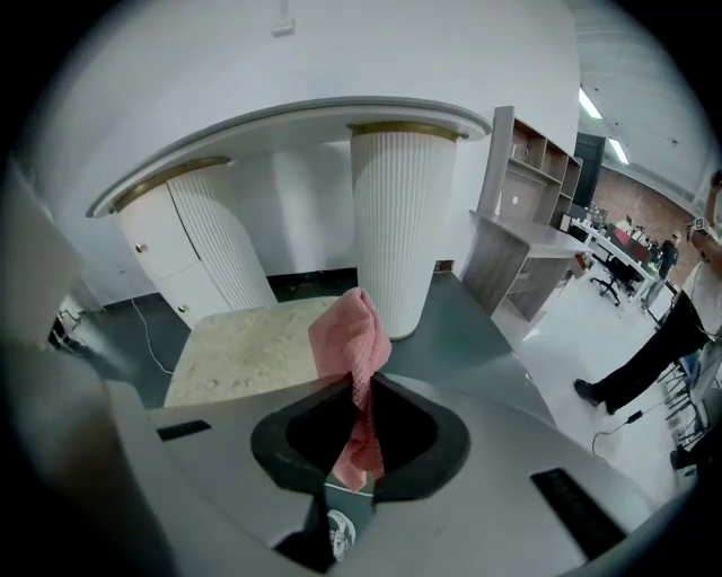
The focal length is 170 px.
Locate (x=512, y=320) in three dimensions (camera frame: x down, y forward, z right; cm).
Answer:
(26.2, 113.5, 124.0)

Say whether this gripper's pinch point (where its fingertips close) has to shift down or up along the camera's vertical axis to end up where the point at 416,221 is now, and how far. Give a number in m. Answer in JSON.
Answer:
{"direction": "up", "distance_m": 0.224}

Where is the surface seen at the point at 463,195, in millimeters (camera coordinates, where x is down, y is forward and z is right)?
(-534, 814, 566)

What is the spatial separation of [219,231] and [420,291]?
675 mm

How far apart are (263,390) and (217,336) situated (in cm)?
15.6

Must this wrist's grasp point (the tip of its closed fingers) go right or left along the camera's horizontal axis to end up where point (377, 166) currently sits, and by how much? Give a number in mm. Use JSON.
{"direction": "right", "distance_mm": 38}

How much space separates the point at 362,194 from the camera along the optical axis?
41.0cm

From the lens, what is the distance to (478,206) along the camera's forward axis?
0.858 meters

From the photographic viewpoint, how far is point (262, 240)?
0.842 metres

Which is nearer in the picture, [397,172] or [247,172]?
[397,172]

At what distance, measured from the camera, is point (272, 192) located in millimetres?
696

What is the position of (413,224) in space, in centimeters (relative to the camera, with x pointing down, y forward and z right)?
(-16.4, 40.9, 12.7)

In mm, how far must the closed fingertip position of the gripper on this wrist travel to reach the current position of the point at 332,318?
42

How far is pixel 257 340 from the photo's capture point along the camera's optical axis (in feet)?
0.799

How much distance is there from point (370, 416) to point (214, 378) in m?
0.250

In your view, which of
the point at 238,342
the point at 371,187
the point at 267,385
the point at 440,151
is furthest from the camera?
the point at 371,187

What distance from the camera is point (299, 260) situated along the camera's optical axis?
0.961m

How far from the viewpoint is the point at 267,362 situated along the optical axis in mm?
215

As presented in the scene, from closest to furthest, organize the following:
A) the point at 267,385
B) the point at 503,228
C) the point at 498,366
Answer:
the point at 267,385, the point at 498,366, the point at 503,228

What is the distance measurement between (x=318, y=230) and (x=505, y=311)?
1590 mm

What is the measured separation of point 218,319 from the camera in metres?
0.277

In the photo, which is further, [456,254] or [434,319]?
[456,254]

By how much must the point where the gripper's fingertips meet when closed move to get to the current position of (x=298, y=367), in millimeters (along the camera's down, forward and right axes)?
(54, 104, -81)

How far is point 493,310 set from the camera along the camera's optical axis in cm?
86.0

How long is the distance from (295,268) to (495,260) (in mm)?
1184

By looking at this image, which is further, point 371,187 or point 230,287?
point 230,287

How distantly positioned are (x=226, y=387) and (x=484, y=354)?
2.873 ft
